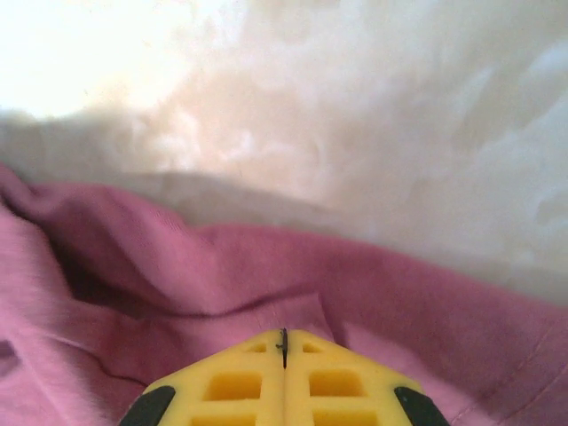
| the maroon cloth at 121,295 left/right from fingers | left 5.8 centimetres |
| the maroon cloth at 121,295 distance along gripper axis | 2.9 centimetres |
